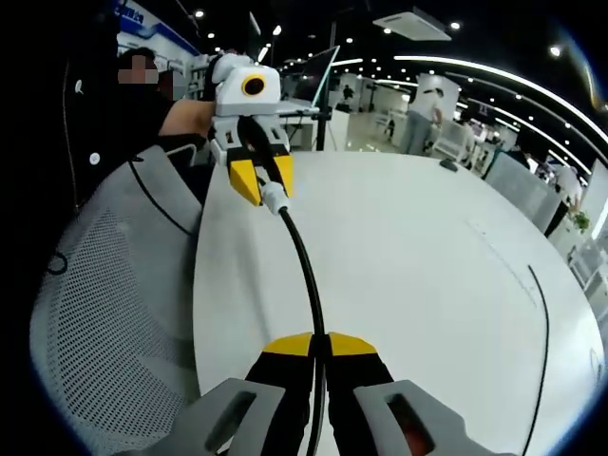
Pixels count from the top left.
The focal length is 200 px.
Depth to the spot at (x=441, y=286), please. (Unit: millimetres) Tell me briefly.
Somewhere near 247 millimeters.

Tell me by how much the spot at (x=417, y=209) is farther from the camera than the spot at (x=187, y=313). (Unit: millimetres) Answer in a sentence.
Depth difference is 198 millimeters.

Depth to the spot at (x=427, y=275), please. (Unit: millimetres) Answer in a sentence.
It's about 263 millimeters away.

